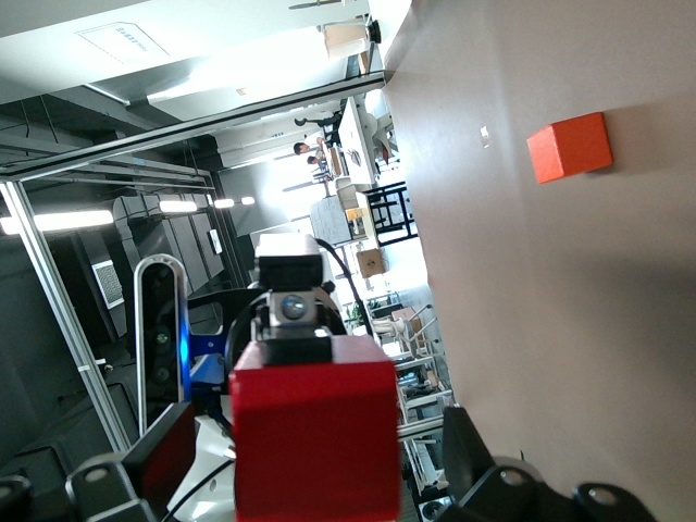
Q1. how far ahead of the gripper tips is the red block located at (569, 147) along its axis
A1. 216 millimeters

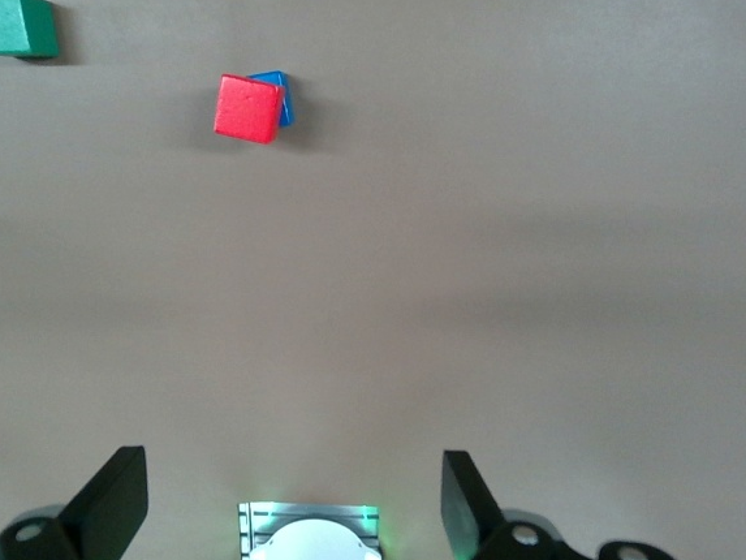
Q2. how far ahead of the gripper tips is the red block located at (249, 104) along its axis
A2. 287 millimeters

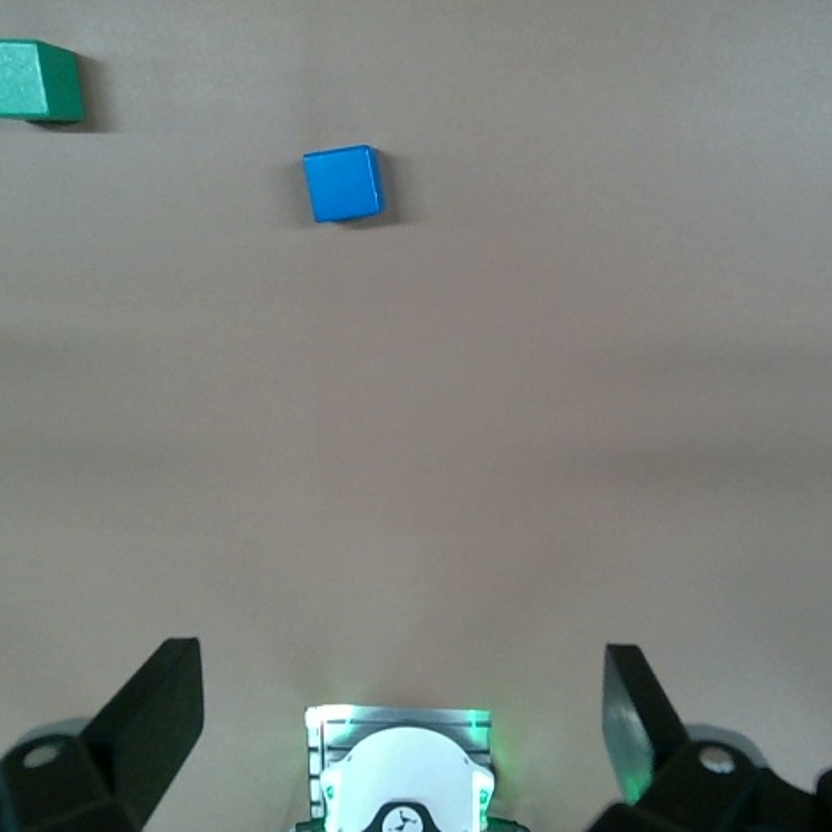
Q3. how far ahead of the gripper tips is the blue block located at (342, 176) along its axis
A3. 366 millimeters

